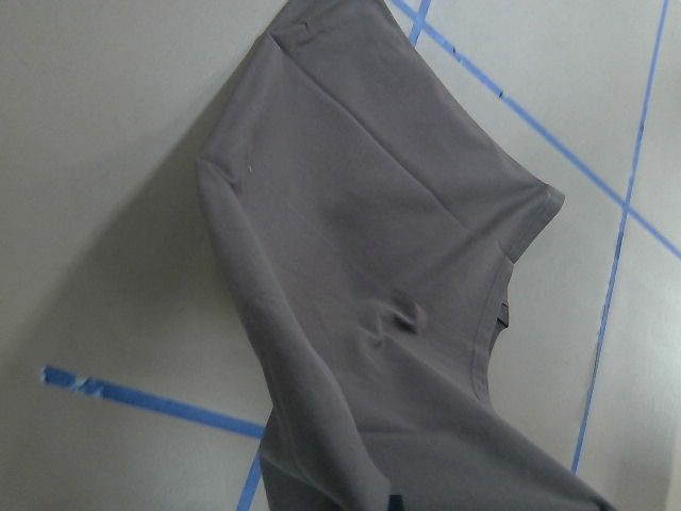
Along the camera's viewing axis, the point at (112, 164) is 31.8 cm out.
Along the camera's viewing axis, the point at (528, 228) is 54.7 cm out.
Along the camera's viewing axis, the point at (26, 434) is 28.7 cm out.
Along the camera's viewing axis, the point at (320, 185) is 40.3 cm out.
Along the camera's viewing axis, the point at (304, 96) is 39.9 cm out.
